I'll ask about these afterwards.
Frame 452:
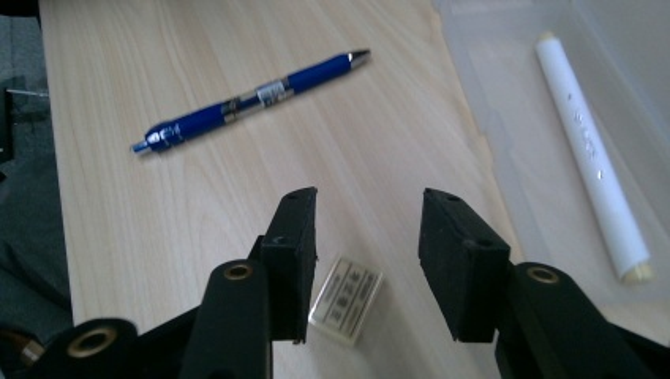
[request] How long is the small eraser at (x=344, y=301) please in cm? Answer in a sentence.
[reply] End to end, the small eraser at (x=344, y=301) spans about 3.0 cm.
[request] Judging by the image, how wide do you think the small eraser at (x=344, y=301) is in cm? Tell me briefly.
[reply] In reality, the small eraser at (x=344, y=301) is 2.1 cm wide.
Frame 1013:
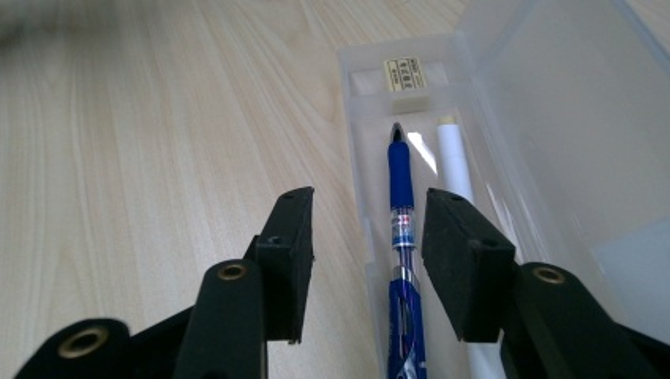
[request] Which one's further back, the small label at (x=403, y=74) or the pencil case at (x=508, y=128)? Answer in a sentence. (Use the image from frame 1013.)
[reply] Depth comparison of the small label at (x=403, y=74) and the pencil case at (x=508, y=128): the farther is the small label.
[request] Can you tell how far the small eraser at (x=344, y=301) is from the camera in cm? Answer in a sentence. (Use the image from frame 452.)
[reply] Measured from the camera, the small eraser at (x=344, y=301) is 14.1 cm away.
